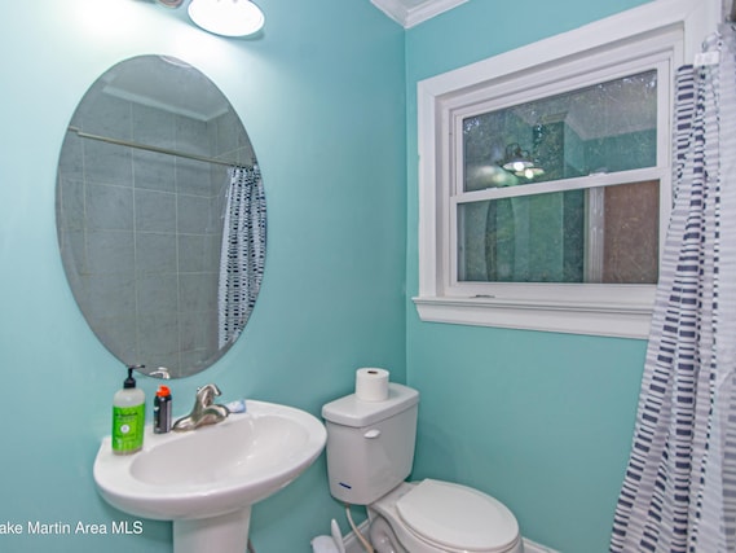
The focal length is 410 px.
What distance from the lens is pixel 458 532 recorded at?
4.21ft

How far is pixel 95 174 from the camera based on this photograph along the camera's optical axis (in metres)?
0.99

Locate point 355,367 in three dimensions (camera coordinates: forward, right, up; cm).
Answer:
(170, -6, -37)

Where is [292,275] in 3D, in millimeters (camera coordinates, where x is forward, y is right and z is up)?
(1458, -269, 5)

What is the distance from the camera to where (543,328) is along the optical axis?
62.4 inches

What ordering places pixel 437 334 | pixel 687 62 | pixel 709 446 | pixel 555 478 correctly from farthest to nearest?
pixel 437 334 → pixel 555 478 → pixel 687 62 → pixel 709 446

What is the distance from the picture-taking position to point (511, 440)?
1672 mm

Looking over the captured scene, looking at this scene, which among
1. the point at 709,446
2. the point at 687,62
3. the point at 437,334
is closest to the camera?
the point at 709,446

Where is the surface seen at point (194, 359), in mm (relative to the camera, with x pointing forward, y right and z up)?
(1181, -505, -241)

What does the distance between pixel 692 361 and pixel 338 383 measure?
43.5 inches

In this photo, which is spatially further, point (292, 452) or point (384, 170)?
point (384, 170)

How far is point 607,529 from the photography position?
4.83 feet

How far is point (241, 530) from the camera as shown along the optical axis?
1039mm

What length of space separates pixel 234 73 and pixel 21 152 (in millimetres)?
637

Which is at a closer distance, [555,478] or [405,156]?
[555,478]

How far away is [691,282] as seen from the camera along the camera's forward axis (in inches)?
41.5

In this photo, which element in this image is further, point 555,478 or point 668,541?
point 555,478

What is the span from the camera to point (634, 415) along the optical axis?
142cm

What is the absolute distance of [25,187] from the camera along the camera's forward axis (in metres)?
0.88

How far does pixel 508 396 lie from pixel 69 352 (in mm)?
1492

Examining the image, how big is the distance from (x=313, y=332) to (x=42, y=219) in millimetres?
888

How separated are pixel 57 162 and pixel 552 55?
1622 millimetres

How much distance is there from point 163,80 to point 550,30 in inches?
53.6
